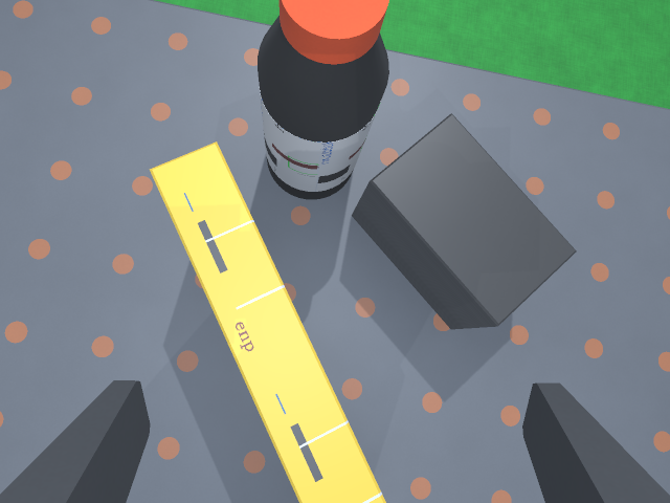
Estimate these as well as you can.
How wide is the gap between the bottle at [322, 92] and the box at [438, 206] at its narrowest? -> 0.5 in
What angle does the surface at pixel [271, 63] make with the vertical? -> 20°
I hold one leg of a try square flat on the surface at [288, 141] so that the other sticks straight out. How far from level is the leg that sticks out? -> 0°
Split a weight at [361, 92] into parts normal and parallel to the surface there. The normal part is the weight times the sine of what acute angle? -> 20°
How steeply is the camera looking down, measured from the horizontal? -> 79°
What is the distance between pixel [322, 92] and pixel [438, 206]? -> 2.8 in
